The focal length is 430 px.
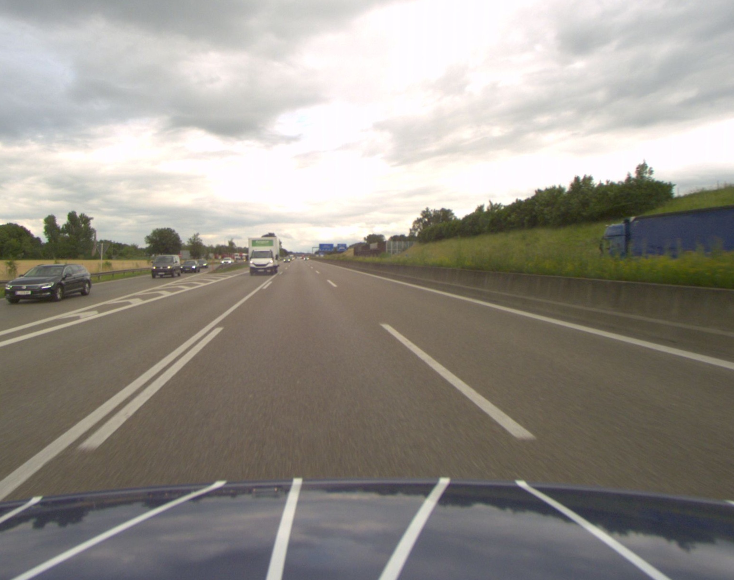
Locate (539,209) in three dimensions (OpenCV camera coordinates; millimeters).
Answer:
(28175, -13875, 78871)

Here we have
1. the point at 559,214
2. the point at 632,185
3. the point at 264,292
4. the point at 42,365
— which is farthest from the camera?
the point at 559,214

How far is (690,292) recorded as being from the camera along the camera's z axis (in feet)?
26.8

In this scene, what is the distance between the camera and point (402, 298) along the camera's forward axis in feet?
54.5

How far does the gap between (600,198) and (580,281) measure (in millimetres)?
63519

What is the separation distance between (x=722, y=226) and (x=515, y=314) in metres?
16.6

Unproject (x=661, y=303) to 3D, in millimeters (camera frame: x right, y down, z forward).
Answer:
(4858, 187, 8335)

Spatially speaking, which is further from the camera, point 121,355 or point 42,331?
point 42,331

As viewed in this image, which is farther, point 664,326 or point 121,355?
point 664,326

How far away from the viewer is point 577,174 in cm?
7068

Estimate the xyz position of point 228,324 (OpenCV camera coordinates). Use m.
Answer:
(-3.49, 0.85, 10.40)

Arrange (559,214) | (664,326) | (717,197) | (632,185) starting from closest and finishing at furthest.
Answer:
(664,326)
(717,197)
(632,185)
(559,214)

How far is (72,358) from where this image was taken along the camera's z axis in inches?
270

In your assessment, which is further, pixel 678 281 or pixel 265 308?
pixel 265 308

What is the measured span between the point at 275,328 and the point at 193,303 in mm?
6798

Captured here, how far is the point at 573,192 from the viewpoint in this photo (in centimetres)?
7088

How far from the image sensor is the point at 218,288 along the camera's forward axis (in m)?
22.3

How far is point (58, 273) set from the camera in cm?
1616

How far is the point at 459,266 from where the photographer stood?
20.5 m

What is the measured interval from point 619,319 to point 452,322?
328 centimetres

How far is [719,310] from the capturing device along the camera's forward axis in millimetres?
7313

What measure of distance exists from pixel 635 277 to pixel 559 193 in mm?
72829

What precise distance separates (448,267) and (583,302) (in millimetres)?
9969
